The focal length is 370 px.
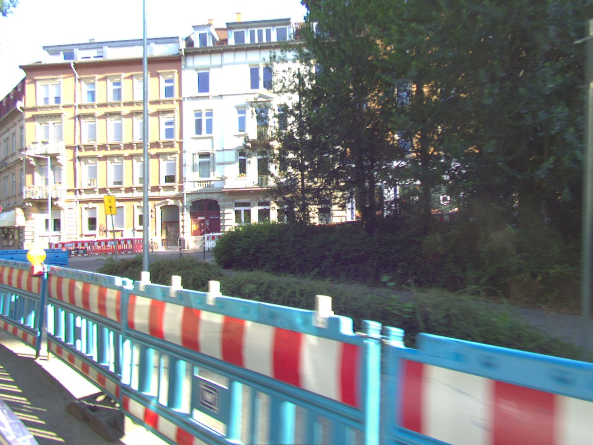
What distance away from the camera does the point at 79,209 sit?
29574 millimetres

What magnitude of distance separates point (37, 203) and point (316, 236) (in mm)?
28598

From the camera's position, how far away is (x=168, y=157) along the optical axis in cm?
2909

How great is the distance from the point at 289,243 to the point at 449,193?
15.2 ft

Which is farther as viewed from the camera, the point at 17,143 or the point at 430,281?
the point at 17,143

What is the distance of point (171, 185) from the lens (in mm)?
28880

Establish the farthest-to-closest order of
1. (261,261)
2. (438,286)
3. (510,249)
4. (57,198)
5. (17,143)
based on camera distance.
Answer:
(17,143), (57,198), (261,261), (438,286), (510,249)

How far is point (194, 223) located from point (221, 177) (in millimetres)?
4203

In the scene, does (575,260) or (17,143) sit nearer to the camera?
(575,260)

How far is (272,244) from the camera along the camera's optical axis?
37.7ft

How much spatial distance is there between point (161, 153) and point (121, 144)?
3.45 m

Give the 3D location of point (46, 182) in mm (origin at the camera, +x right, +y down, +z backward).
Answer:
(-20667, -3220, -30161)

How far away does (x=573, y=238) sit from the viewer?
7.88 meters

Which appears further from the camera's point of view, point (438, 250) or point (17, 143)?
point (17, 143)

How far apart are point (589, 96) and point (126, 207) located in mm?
30831

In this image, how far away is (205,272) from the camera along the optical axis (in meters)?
7.75

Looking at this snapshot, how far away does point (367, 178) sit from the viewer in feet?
35.4

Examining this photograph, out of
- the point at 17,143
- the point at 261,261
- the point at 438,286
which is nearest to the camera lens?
the point at 438,286

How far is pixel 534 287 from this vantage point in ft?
23.0

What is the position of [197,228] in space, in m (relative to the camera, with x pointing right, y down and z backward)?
(-7.87, 0.47, -29.13)

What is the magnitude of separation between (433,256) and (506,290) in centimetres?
157

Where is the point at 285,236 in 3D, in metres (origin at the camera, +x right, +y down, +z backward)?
(-0.34, 0.41, -11.52)

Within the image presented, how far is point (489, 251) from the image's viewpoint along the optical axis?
8.29 m
